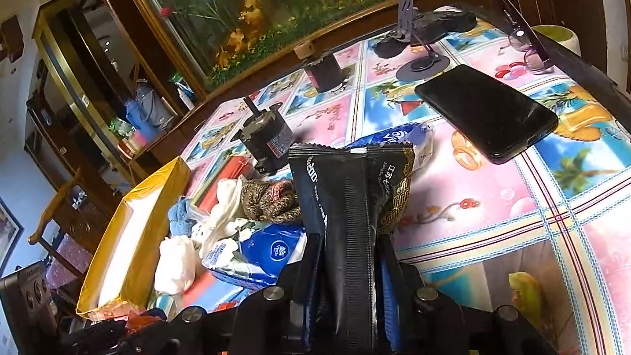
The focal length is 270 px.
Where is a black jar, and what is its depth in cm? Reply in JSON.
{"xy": [325, 74], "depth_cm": 44.5}
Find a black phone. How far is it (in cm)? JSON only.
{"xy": [486, 111], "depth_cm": 21.8}
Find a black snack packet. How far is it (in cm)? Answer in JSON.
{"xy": [350, 201], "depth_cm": 11.5}
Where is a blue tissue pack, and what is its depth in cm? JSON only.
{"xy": [266, 254], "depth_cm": 17.8}
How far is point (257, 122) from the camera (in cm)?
32.2
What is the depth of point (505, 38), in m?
0.321
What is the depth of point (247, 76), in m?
1.406
